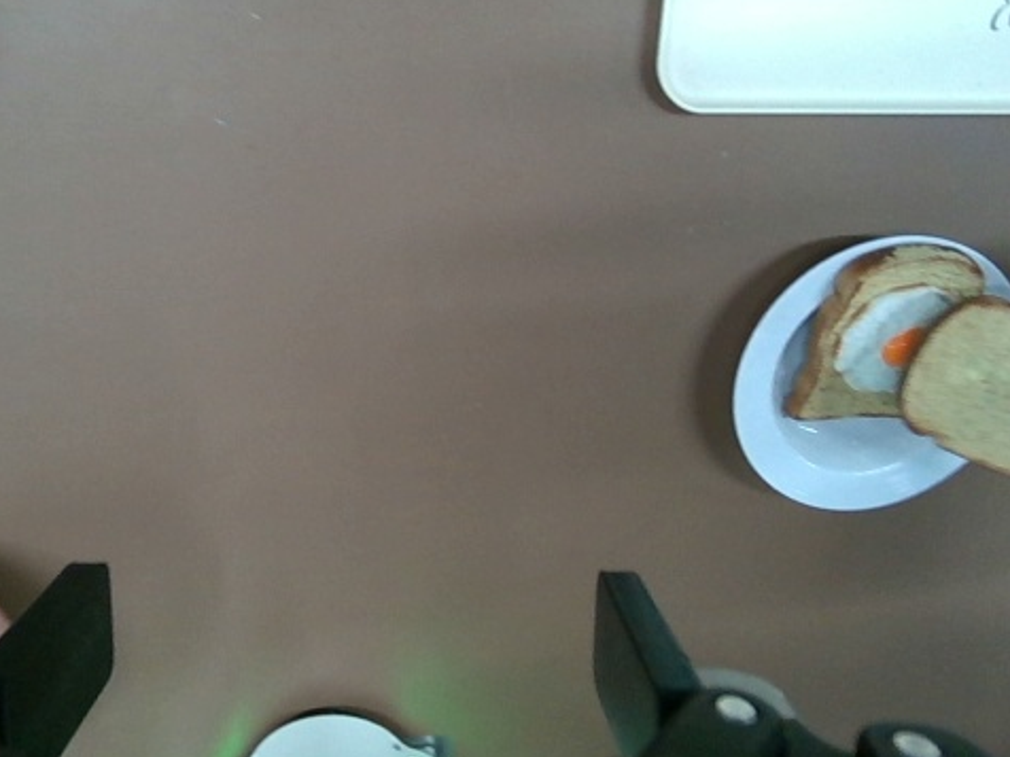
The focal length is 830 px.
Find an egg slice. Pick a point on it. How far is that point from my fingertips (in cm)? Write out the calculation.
Where the fingertips would meet: at (356, 614), depth ≈ 16.4 cm
Egg slice: at (875, 353), depth ≈ 57.7 cm
Forward = object depth − fingertip depth = 57.7 − 16.4 = 41.3 cm
Right of the fingertips ≈ 34.0 cm
Down from the fingertips ≈ -2.8 cm
Straight-line distance = √(forward² + right² + down²) = √(41.3² + 34.0² + (-2.8)²) = 53.6 cm
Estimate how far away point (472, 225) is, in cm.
57.2
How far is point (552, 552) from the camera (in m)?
0.666
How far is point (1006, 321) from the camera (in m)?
0.517
